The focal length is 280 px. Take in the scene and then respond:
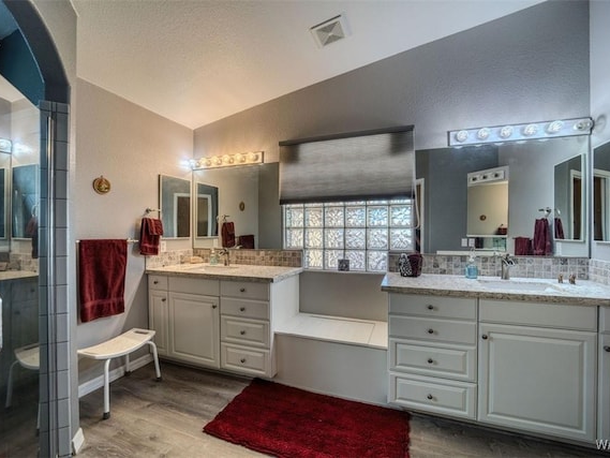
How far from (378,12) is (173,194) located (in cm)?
243

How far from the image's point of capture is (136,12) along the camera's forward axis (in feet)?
5.57

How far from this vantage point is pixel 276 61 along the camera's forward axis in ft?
7.34

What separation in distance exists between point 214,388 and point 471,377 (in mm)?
1858

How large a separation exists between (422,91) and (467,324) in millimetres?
1830

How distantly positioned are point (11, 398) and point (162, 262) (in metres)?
1.53

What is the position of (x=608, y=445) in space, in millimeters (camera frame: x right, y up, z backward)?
(1638, -1168, -1449)

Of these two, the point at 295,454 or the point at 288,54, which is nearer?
the point at 295,454

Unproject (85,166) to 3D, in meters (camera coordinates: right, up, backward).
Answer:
(-1.69, 0.48, -2.19)

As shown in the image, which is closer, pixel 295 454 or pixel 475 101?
pixel 295 454

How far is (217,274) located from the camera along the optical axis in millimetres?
2371

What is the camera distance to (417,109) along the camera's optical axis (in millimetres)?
2307

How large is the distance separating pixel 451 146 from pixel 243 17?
177cm

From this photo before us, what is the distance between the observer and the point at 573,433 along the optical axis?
1.49 m

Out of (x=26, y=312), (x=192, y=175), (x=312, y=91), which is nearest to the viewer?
(x=26, y=312)

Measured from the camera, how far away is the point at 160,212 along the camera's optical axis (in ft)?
9.24

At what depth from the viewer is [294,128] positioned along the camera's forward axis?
271cm

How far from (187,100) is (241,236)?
139cm

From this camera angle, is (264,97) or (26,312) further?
(264,97)

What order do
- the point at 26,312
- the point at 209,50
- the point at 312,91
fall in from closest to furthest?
the point at 26,312 < the point at 209,50 < the point at 312,91

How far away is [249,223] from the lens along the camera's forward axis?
2.92 metres

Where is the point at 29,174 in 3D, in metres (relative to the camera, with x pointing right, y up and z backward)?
(-1.42, 0.28, -1.48)

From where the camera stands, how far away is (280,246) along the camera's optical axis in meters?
2.80
